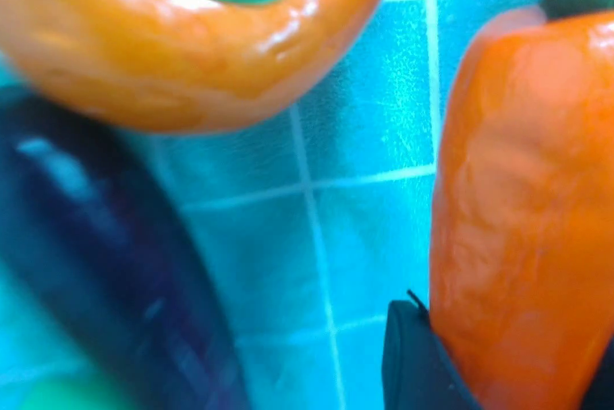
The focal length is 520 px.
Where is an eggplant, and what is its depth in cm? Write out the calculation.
Position in the image: (64, 202)
Opposite edges: (44, 306), (171, 204)
Apparent size = sqrt((171 - 44)^2 + (306 - 204)^2) = 163 px
Actual size ≈ 4.2 cm
Distance from the camera = focal length * actual size / apparent size = 520 * 4.2 / 163 = 13.4 cm
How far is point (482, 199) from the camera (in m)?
0.080
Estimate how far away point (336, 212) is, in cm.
16.3
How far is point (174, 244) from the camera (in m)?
0.143
